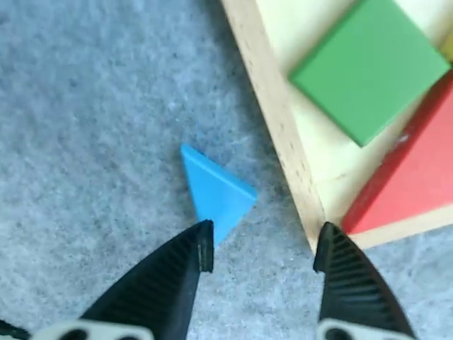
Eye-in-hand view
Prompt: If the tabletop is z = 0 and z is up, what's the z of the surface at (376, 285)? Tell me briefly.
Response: Its height is 0.044 m.

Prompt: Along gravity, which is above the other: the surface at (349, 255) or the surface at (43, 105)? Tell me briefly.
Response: The surface at (349, 255) is higher.

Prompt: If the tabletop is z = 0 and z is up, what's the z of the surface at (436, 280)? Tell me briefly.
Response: It's 0.000 m up.

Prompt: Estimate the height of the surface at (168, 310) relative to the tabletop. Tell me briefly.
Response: It's 0.053 m up.

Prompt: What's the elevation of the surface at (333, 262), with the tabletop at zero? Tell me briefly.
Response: Its height is 0.034 m.

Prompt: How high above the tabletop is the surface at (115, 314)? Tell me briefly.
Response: It's 0.056 m up.

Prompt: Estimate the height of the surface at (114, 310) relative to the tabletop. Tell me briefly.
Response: Its height is 0.055 m.

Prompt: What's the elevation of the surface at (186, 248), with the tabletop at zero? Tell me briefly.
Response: It's 0.029 m up.

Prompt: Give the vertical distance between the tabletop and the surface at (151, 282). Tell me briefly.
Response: Its height is 0.044 m.

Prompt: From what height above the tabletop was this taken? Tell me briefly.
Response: It's 0.112 m up.

